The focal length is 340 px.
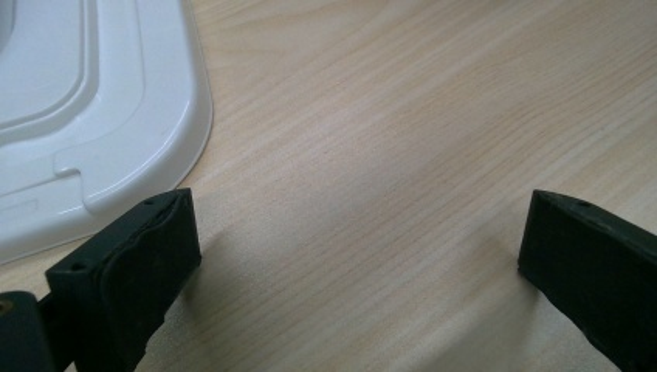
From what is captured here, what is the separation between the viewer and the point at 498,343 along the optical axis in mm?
89

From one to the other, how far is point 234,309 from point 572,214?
0.279 ft

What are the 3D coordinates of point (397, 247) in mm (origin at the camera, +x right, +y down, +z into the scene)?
(21, 18, 101)

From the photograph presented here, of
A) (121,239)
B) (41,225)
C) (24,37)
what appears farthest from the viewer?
(24,37)

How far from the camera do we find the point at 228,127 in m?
0.119

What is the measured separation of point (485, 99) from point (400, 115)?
0.033 m

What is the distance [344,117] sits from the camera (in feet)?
0.396

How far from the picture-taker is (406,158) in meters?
0.113

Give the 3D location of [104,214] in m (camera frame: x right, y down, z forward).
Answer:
(-0.064, 0.008, 0.096)

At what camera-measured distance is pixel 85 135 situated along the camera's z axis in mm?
109

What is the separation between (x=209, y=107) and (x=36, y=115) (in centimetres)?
5.4

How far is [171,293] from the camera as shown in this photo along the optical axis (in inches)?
2.89

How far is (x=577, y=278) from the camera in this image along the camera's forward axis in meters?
0.069

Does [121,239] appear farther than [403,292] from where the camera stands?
No

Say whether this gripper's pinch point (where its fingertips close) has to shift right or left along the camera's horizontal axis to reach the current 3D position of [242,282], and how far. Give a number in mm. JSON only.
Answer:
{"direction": "left", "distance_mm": 34}

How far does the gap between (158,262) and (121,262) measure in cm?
1.0

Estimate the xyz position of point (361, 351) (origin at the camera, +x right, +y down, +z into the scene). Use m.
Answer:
(0.009, 0.044, 0.089)

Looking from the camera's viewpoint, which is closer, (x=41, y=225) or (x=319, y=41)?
(x=41, y=225)

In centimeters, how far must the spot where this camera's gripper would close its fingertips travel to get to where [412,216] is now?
1.9

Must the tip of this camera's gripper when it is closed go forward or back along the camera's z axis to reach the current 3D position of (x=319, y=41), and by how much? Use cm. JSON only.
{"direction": "forward", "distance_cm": 2.4}

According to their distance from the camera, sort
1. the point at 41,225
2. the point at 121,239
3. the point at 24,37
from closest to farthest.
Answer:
the point at 121,239 → the point at 41,225 → the point at 24,37

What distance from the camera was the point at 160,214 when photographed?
72 millimetres

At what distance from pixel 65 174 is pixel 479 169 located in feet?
0.420

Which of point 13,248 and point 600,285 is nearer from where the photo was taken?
point 600,285

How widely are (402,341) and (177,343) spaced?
60 mm

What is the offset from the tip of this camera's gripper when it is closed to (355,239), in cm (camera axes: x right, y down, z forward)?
(-0.1, 0.9, -1.2)

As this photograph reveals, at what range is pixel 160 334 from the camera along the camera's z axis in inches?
3.55
